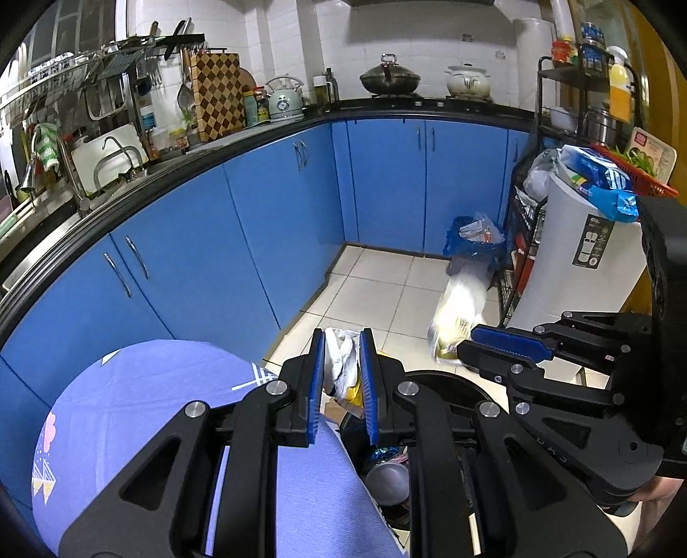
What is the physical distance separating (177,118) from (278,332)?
1.060 metres

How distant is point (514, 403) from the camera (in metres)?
0.093

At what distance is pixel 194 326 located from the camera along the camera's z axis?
24.71 inches

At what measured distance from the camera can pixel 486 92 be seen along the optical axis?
92.3 cm

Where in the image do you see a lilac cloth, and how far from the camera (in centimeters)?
(141,412), 23.2 centimeters

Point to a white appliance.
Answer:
(576, 266)

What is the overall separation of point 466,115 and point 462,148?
0.155 metres

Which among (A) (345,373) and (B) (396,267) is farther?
(B) (396,267)

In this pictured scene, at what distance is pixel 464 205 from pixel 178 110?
55.20 inches

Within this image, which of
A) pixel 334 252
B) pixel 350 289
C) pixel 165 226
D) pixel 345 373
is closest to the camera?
pixel 345 373

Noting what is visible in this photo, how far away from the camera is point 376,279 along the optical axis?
1321 mm

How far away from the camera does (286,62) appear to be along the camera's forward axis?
1.182m

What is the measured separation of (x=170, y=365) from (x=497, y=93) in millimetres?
1816

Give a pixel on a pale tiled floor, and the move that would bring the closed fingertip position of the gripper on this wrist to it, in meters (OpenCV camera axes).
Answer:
[378, 292], offset (0.168, 0.043, 1.113)

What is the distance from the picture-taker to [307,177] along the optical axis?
3.329ft

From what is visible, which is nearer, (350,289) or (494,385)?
(494,385)

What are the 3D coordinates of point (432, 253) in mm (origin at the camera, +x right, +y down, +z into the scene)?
(480, -121, 1364)

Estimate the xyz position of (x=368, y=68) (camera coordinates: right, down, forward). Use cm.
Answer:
(15.7, -130.3, 127.8)

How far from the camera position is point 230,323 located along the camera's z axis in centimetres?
76.7

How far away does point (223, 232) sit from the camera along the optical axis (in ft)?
2.246
